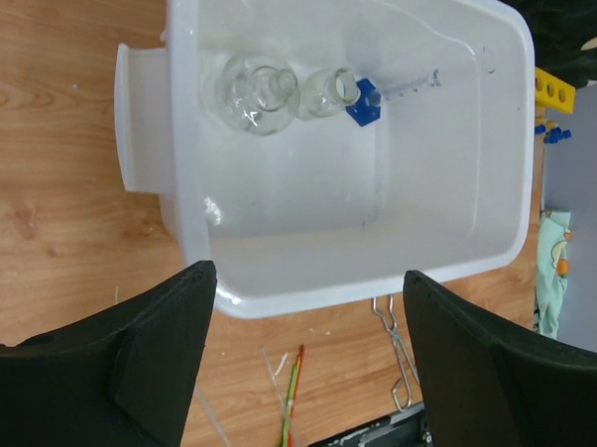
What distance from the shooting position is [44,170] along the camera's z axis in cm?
31.8

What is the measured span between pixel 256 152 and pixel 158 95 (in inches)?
7.58

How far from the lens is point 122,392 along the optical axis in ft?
0.26

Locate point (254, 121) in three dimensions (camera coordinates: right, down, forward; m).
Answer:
(-0.040, -0.092, 0.352)

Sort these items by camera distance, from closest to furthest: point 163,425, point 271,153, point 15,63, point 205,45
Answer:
point 163,425 < point 15,63 < point 205,45 < point 271,153

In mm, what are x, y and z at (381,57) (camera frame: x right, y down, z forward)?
(89, -178, 413)

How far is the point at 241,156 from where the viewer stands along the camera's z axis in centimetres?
40.3

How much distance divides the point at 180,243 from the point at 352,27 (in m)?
0.25

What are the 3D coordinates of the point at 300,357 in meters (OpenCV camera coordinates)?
(0.003, 0.159, 0.458)

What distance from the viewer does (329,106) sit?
379mm

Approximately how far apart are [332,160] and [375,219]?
101mm

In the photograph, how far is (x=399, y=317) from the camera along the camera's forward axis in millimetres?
537

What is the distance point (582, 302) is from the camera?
0.73 m

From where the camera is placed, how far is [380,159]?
0.50 meters

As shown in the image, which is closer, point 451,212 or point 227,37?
point 227,37

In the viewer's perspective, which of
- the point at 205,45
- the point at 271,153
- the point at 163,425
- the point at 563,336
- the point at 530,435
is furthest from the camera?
the point at 563,336

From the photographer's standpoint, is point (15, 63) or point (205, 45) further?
point (205, 45)

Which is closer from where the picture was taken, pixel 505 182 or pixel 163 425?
pixel 163 425

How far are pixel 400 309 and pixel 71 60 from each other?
0.47 meters

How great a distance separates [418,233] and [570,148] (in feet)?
1.67

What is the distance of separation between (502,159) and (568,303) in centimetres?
55.9

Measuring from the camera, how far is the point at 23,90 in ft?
1.01

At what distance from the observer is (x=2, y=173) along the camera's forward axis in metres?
0.30
